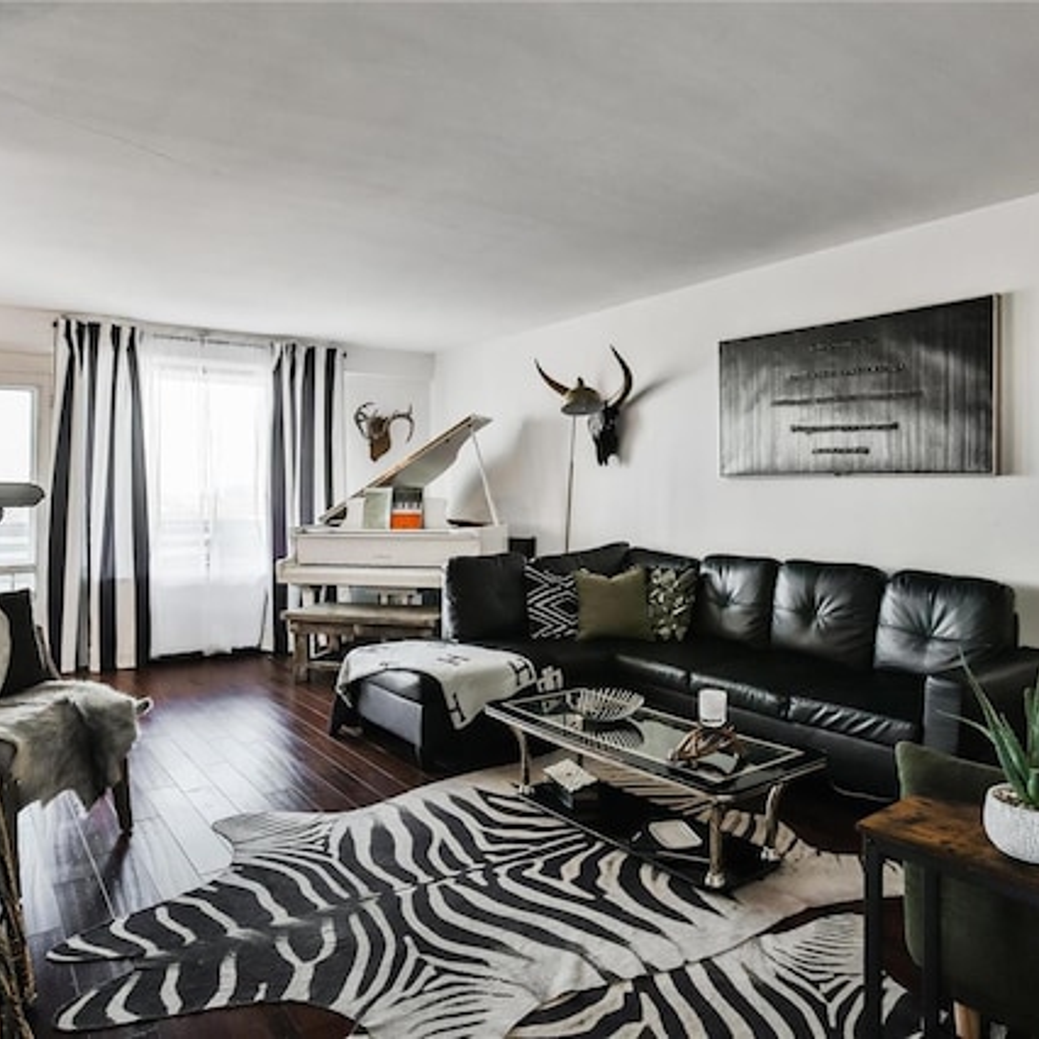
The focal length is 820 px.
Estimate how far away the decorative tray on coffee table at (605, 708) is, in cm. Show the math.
Edge pixels: (565, 704), (643, 704)
Real size ≈ 30.4 cm
Apparent size = 643 − 565 = 78 px
Depth = focal length × real size / apparent size = 820 × 30.4 / 78 = 319.6 cm
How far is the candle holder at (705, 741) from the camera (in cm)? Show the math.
Edge pixels: (672, 751), (737, 739)
Real size ≈ 21.7 cm
Apparent size = √((737 − 672)² + (751 − 739)²) = 66 px
Depth = focal length × real size / apparent size = 820 × 21.7 / 66 = 269.6 cm
